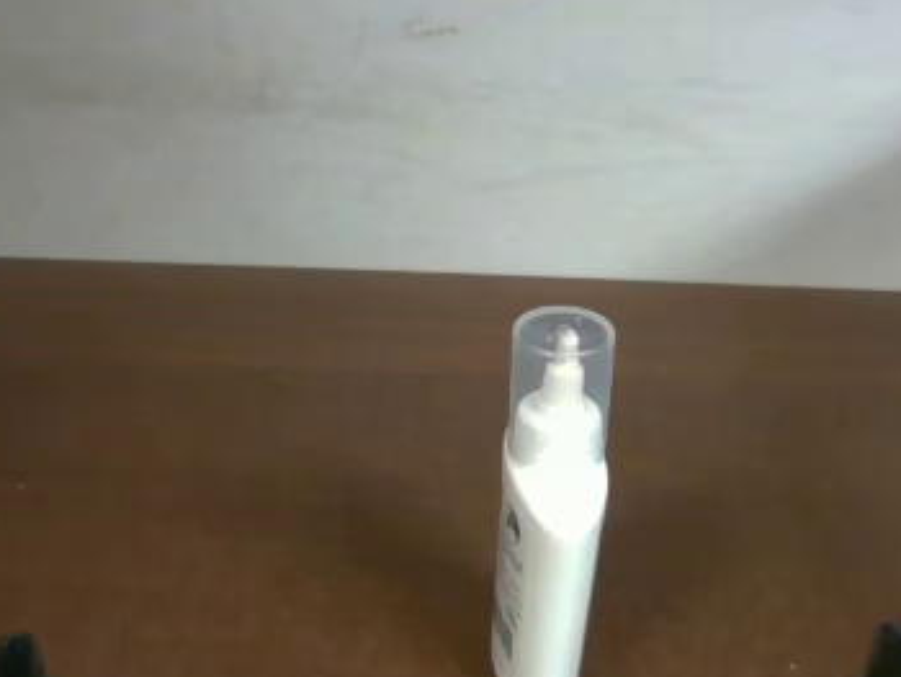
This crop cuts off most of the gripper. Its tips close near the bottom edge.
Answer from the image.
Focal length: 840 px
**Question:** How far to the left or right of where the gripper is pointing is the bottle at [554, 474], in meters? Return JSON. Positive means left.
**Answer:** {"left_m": -0.027}

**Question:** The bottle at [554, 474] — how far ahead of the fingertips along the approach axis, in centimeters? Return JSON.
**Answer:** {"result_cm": 13.7}

